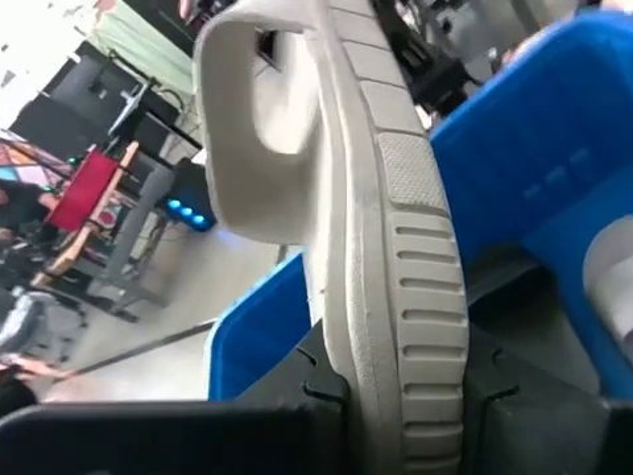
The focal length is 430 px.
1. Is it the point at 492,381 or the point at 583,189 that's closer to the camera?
The point at 492,381, I think.
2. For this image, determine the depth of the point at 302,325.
It's 20 in away.
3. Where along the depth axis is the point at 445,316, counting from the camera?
Close to 3 in.
